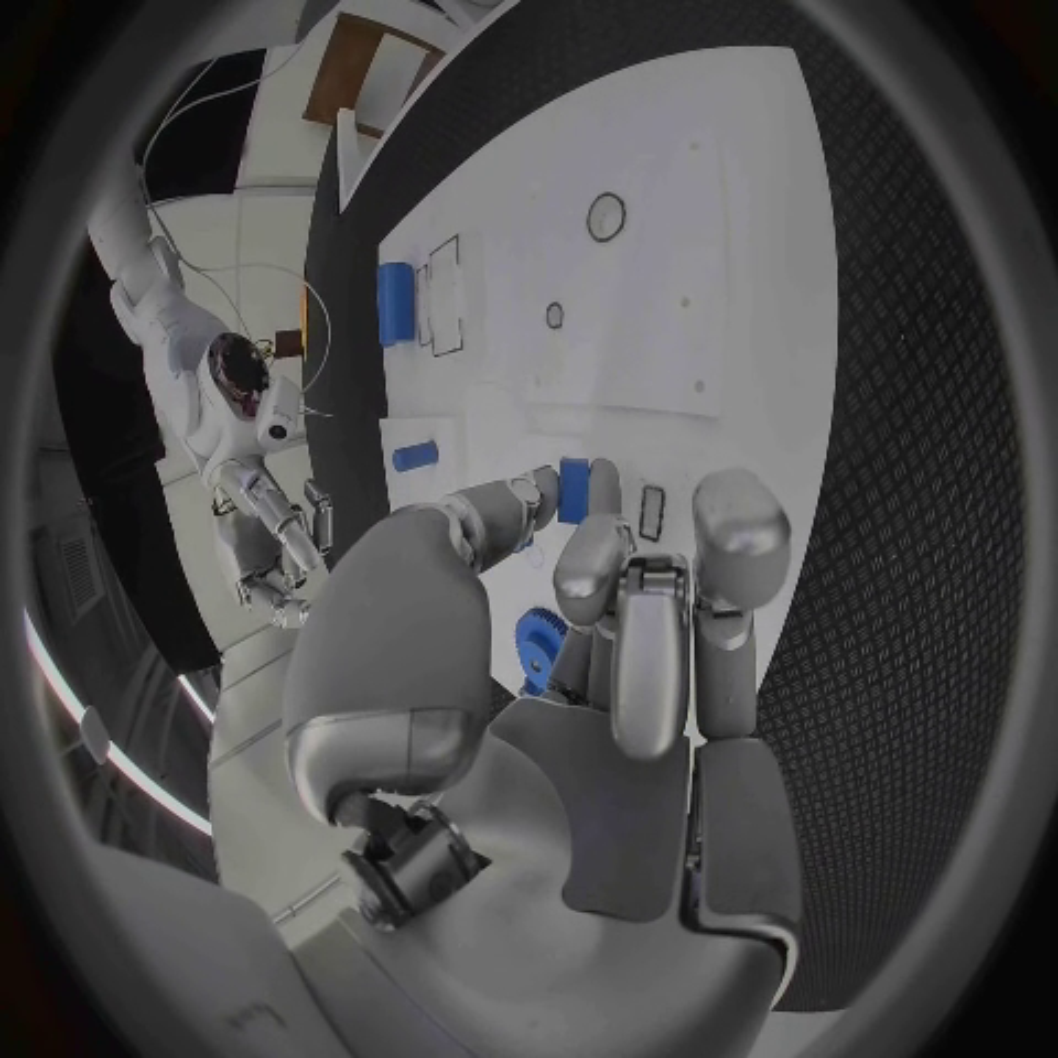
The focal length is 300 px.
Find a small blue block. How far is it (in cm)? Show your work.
Location: (395, 281)
Edge pixels: (394, 263), (397, 342)
Apparent size = √((397 − 394)² + (342 − 263)²) = 79 px
Real size ≈ 6.7 cm
Distance = focal length × real size / apparent size = 300 × 6.7 / 79 = 25.4 cm
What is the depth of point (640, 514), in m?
0.160
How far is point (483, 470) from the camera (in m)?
0.237
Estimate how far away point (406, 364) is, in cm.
28.9
